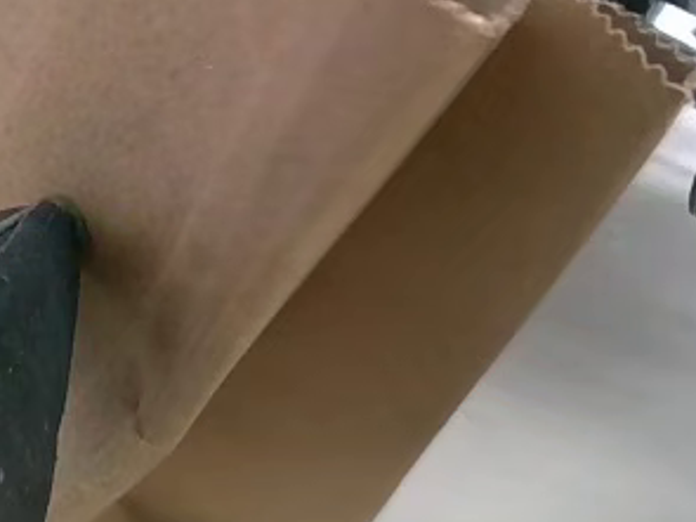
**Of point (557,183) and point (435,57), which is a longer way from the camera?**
point (557,183)

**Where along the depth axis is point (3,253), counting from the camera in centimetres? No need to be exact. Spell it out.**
eight centimetres

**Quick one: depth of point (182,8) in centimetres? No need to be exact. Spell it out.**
eight centimetres

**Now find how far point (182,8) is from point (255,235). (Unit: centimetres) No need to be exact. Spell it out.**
two centimetres

